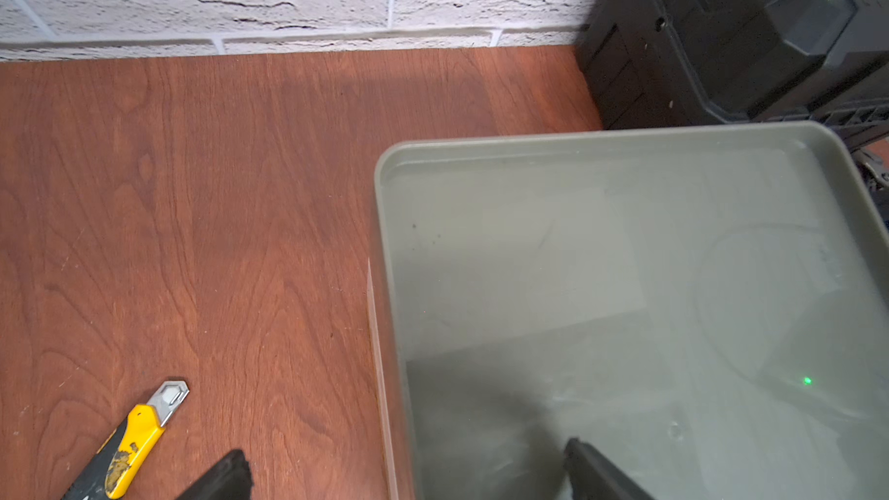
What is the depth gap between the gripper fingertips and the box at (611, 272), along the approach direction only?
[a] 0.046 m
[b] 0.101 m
[a] 0.046 m
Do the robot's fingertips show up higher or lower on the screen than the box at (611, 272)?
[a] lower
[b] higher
[a] lower
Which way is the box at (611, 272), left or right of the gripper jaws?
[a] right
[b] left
[a] right
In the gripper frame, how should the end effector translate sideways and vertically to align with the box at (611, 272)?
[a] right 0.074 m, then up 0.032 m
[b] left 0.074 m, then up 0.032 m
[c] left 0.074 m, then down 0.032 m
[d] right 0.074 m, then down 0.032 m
[a] right 0.074 m, then up 0.032 m
